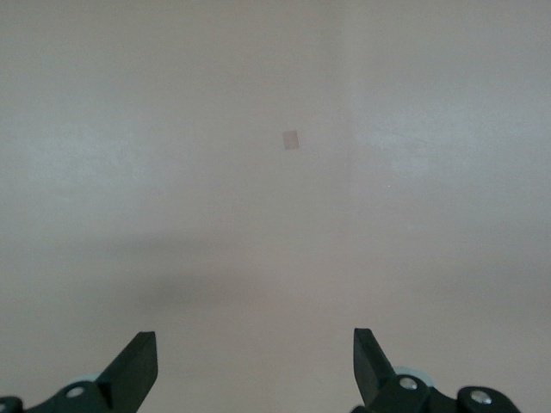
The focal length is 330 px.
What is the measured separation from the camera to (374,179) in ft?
1.766

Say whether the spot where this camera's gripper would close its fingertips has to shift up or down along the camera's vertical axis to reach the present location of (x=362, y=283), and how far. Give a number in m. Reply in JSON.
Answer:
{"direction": "down", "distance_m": 0.060}

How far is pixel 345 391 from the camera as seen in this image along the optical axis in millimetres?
571

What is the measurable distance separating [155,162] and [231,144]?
12.8 centimetres

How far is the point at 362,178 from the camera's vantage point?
21.22 inches

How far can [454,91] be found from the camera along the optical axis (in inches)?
20.59

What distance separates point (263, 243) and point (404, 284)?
0.244 metres

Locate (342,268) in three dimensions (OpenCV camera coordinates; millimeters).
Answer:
(106, 96, 554)

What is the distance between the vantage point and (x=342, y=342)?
1.851 ft

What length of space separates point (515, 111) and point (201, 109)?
1.640 ft

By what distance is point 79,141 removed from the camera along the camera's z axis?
1.784 feet

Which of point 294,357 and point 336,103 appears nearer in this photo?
point 336,103

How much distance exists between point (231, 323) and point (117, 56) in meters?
0.475

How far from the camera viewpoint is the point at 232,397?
577 millimetres

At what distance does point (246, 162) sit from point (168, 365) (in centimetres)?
37.4

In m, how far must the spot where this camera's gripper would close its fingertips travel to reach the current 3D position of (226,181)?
0.403

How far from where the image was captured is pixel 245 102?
1.753 ft

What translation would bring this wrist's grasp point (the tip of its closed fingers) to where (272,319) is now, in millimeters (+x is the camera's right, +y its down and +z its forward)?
(1, 123, 400)

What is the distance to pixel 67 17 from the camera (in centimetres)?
52.5

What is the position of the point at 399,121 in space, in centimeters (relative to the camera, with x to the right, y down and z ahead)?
(19.2, -14.1, 52.9)

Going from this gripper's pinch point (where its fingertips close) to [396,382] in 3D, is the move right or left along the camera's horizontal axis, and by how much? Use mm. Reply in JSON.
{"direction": "right", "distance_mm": 48}

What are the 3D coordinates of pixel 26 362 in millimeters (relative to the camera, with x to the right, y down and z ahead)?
(-440, 266, 579)

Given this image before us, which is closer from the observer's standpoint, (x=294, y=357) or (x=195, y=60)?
(x=195, y=60)

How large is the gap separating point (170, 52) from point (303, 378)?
1.918ft
